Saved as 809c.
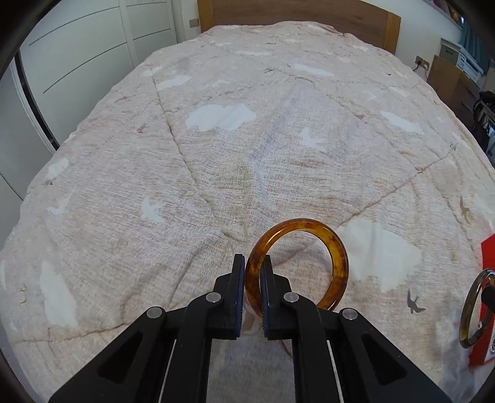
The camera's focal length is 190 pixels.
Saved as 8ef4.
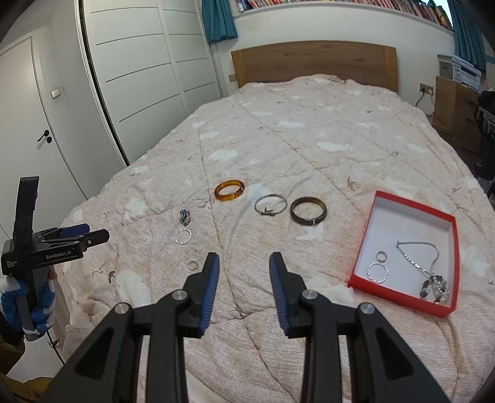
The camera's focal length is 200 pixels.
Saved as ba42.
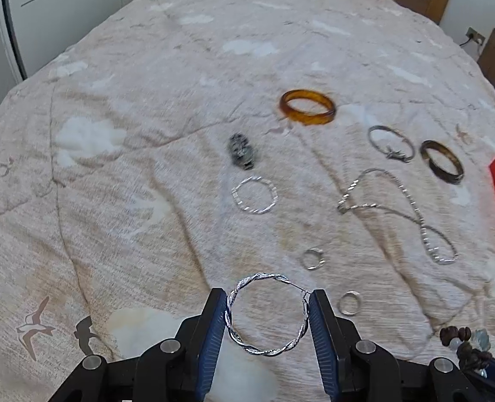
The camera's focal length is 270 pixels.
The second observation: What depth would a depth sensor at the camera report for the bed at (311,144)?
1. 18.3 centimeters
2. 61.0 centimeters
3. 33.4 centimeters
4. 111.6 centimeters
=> 2
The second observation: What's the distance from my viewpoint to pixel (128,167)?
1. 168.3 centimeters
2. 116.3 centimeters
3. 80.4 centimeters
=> 3
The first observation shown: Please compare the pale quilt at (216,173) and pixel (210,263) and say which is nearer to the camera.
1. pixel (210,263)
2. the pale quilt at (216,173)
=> 1
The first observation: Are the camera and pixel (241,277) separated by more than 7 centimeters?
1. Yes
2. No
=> 1
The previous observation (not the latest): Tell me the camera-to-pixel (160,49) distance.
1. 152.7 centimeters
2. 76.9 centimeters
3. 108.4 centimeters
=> 3
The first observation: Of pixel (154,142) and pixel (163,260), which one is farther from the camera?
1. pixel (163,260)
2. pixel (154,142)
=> 2
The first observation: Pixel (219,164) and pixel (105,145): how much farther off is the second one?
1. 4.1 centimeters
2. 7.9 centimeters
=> 1
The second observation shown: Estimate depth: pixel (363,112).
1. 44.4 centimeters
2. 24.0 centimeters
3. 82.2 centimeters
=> 3
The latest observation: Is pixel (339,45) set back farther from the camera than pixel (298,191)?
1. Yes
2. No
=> 1
